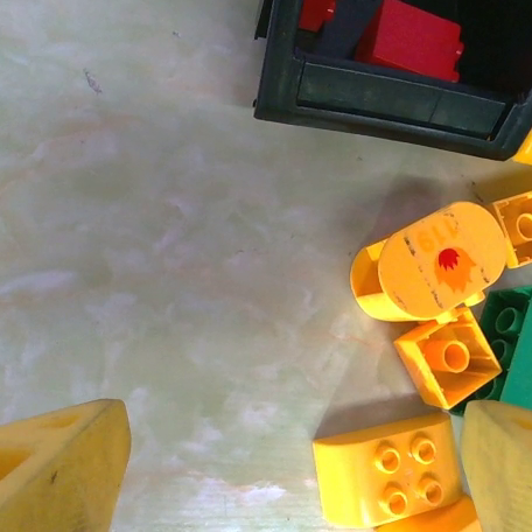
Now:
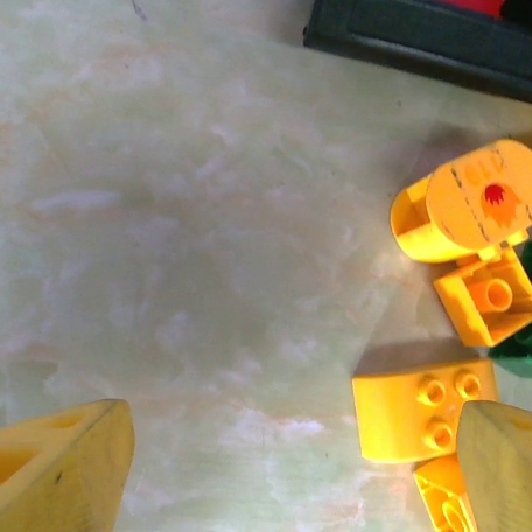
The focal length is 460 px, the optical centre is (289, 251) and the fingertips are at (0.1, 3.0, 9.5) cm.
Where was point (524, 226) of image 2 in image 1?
[479, 289]
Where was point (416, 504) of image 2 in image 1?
out of view
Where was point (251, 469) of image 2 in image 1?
out of view
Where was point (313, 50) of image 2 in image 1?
[264, 121]
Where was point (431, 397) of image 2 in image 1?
[386, 465]
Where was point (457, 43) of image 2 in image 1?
[410, 108]
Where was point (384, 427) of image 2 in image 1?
[344, 490]
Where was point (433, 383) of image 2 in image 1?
[388, 451]
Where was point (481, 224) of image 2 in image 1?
[434, 291]
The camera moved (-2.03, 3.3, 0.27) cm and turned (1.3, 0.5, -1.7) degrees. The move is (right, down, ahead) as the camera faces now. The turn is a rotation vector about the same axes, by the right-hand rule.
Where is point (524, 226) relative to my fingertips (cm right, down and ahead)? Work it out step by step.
Same point in image 1: (479, 289)
Lens distortion: small
Corrected for the turn = (479, 289) rotated by (-1.3, -0.5, 1.7) degrees = (473, 305)
Disparity in y = 305 - 226 = 79 px
Pixels from centre = 305 - 251 = 54 px
Depth = (focal length × move down - pixels from centre × move ahead) / disparity = (460 × 3.3 - 54 × 0.27) / 79 = (1518 - 14.58) / 79 = 1503.42 / 79 = 19.0 cm
Right of the camera = (x - centre x) × depth / focal length = (524 - 289) × 19.0 / 460 = 9.7 cm
Down from the camera = (y - centre y) × depth / focal length = (226 - 251) × 19.0 / 460 = -1.0 cm
Offset = (right, down, depth) - fingertips = (9.7, -1.0, 19.0) - (0.1, 3.0, 9.5) = (9.6, -4.0, 9.5) cm
If I closed now, would that point be between the fingertips? no
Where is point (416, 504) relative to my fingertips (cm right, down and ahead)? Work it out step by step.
Same point in image 1: out of view, so can't triangulate
Estimated depth ≈ 18.7 cm
Right of the camera = (x - centre x) × depth / focal length = (416 - 289) × 18.7 / 460 = 5.2 cm
Down from the camera = (y - centre y) × depth / focal length = (504 - 251) × 18.7 / 460 = 10.3 cm
Offset = (right, down, depth) - fingertips = (5.2, 10.3, 18.7) - (0.1, 3.0, 9.5) = (5.1, 7.3, 9.2) cm
If I closed now, would that point be between the fingertips? no
